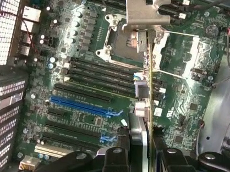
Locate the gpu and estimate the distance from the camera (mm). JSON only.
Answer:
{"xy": [143, 17], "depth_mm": 130}

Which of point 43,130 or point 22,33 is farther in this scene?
point 43,130

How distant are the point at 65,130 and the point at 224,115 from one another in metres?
0.266

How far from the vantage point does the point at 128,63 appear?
335 millimetres

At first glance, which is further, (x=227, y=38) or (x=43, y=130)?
(x=43, y=130)

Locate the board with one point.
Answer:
(183, 60)

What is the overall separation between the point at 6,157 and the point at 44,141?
0.059 meters

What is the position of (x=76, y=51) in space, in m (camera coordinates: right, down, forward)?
(-0.059, -0.053, 0.335)

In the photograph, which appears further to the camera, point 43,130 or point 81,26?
point 43,130

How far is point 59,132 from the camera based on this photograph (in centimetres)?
35.7

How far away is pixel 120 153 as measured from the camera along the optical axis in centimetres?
11.0

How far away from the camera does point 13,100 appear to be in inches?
12.27

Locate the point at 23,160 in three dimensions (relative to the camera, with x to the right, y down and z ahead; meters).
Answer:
(-0.141, 0.115, 0.349)

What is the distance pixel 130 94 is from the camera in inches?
13.40

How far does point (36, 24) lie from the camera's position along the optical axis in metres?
0.315

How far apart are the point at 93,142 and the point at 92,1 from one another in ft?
0.728

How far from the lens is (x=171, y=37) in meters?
0.328

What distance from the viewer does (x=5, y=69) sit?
0.308m
